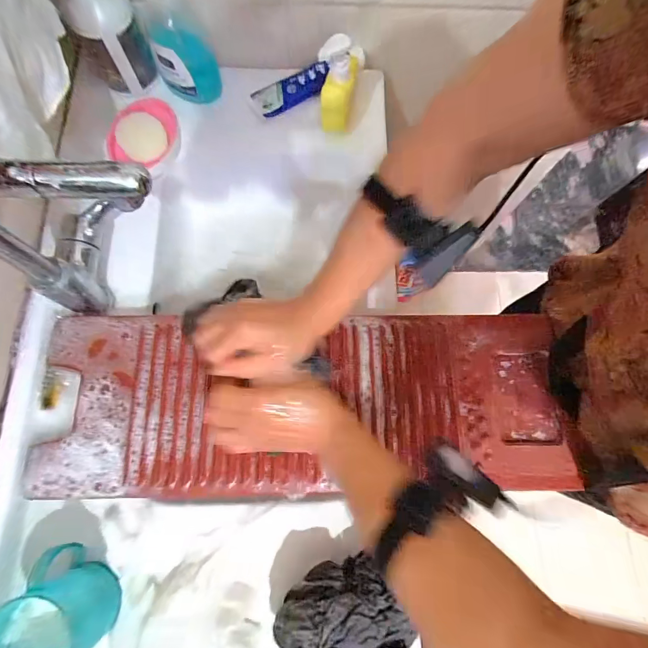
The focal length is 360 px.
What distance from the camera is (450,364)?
42.6 cm

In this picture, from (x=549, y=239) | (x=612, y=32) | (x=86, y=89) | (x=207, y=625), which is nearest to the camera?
(x=612, y=32)

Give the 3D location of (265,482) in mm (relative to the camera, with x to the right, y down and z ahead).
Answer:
(-64, 172, 386)

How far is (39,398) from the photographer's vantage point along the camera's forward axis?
41.3 cm

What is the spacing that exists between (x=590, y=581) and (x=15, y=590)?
71.2 cm

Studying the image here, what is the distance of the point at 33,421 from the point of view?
406 mm

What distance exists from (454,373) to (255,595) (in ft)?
1.087

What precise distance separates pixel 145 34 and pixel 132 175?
1.373ft

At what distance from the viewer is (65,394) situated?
16.59 inches

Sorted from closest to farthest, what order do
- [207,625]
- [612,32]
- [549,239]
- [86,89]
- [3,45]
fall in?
[612,32], [3,45], [207,625], [86,89], [549,239]

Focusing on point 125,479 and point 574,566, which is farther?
point 574,566

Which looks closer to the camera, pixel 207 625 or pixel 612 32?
pixel 612 32

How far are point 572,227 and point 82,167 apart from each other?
1.682 m

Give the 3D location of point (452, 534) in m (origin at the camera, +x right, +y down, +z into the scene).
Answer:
(0.089, 0.146, 0.247)

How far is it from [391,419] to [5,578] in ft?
1.443

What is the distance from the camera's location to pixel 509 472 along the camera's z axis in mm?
394

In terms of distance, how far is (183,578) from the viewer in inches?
14.89

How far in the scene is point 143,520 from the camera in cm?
40.3

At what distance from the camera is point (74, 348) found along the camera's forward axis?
41.7 centimetres

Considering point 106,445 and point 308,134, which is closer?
point 106,445

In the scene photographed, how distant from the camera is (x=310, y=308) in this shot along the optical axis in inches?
14.34

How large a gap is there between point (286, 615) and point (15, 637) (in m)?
0.243

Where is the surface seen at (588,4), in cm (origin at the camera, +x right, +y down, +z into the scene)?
(13.1, -15.9, 17.7)
